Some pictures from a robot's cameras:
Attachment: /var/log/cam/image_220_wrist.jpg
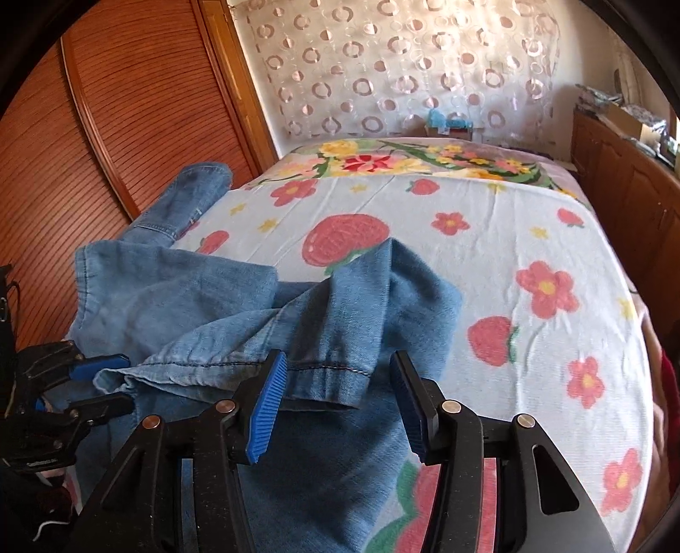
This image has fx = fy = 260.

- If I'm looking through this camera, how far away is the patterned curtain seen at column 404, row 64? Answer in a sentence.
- Seen from the camera, the patterned curtain seen at column 404, row 64 lies at a depth of 4.2ft.
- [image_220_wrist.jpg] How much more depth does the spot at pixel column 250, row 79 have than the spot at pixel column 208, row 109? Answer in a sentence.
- The spot at pixel column 250, row 79 is farther from the camera than the spot at pixel column 208, row 109 by 2.2ft.
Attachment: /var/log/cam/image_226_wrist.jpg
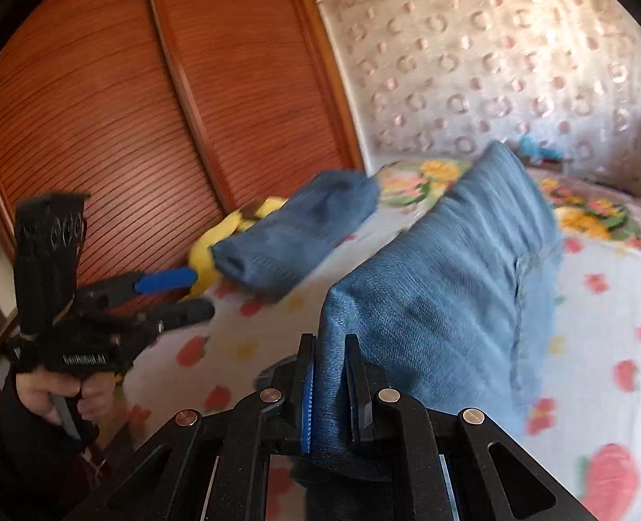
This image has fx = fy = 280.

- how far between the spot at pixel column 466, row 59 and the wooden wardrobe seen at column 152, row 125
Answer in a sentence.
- Between the spot at pixel column 466, row 59 and the wooden wardrobe seen at column 152, row 125, the distance is 6.0ft.
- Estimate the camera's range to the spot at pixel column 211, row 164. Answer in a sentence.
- The spot at pixel column 211, row 164 has a depth from the camera of 2.8ft.
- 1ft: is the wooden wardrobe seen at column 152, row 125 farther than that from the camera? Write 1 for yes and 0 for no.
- 1
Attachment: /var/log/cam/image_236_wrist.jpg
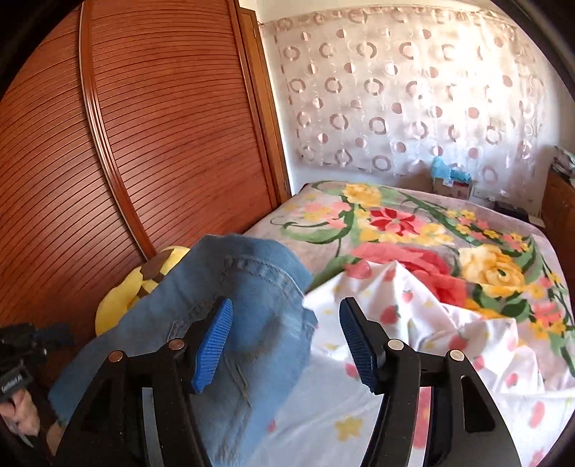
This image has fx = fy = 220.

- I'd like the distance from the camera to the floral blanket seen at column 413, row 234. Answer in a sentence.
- The distance from the camera to the floral blanket seen at column 413, row 234 is 2.8ft.
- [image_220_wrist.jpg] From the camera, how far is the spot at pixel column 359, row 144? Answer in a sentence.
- The spot at pixel column 359, row 144 is at a depth of 4.2ft.
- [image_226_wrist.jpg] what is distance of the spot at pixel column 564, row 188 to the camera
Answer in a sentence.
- The camera sees the spot at pixel column 564, row 188 at a depth of 3.0ft.
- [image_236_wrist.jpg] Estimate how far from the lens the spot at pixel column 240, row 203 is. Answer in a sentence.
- The distance between the lens and the spot at pixel column 240, row 203 is 3.2ft.
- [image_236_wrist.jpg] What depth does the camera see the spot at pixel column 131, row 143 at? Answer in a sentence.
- From where the picture was taken, the spot at pixel column 131, row 143 is about 1.6ft away.
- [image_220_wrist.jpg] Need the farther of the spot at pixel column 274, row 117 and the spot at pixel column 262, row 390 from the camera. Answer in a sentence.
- Of the spot at pixel column 274, row 117 and the spot at pixel column 262, row 390, the one sitting further away is the spot at pixel column 274, row 117.
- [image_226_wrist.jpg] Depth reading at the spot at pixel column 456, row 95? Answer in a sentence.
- Seen from the camera, the spot at pixel column 456, row 95 lies at a depth of 5.1ft.
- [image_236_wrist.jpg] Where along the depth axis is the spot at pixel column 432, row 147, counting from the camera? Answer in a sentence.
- The estimated depth of the spot at pixel column 432, row 147 from the camera is 4.3ft.
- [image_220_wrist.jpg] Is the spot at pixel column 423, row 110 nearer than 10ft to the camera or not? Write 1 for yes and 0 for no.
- 1
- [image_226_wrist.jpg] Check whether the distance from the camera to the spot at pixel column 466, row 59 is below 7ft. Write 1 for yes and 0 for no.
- 1
